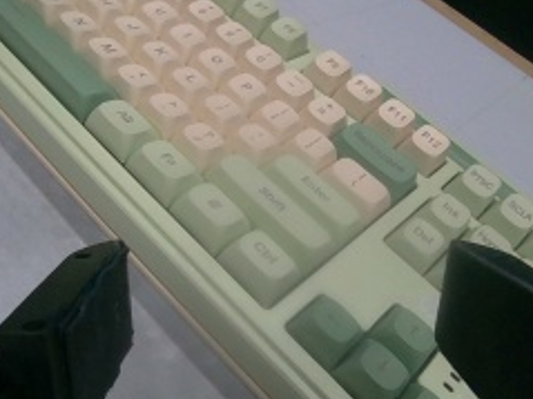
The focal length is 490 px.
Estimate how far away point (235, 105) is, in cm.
19.1
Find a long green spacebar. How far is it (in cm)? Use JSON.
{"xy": [65, 74], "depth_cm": 17.4}
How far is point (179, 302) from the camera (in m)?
0.16
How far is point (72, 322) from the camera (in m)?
0.07
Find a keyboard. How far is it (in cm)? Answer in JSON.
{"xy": [284, 192], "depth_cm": 17.6}
